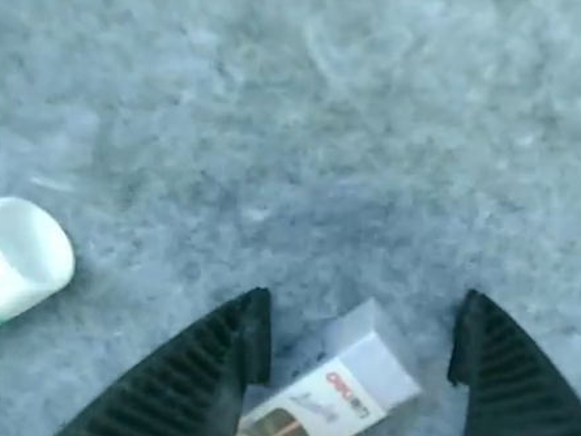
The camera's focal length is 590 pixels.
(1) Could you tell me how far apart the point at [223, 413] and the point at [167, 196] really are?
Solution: Roughly 42 mm.
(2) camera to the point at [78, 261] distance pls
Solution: Roughly 123 mm.
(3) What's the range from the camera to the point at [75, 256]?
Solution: Roughly 122 mm.
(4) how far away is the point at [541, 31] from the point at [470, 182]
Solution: Roughly 28 mm.
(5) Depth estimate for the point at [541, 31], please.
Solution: Roughly 97 mm.
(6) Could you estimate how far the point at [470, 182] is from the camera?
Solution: Roughly 107 mm.
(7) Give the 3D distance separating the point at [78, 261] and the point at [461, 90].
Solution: Roughly 82 mm.
